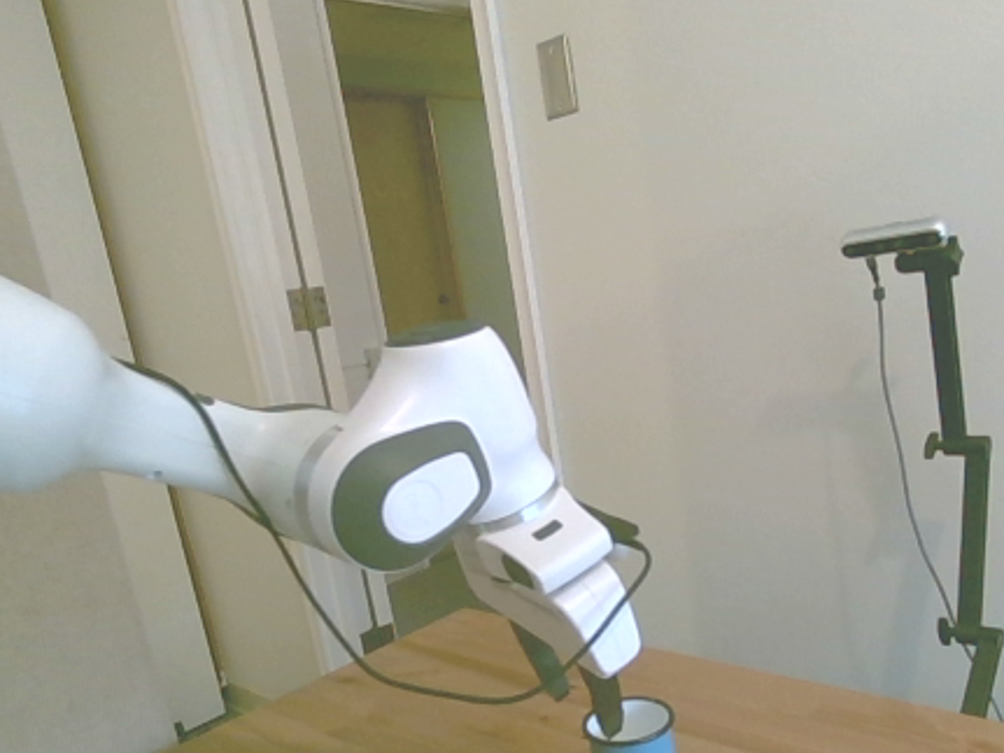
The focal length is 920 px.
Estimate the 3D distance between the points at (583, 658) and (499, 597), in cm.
11.2
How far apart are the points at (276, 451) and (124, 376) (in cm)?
10.3
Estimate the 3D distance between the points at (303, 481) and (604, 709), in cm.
29.7
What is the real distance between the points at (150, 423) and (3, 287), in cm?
15.0
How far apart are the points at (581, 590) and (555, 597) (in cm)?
1.8
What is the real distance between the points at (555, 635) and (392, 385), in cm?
22.0
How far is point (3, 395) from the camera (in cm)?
40.6
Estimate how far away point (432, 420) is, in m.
0.577
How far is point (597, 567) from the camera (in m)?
0.636
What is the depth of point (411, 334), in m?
0.595
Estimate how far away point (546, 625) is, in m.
0.684
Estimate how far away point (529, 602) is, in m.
0.687
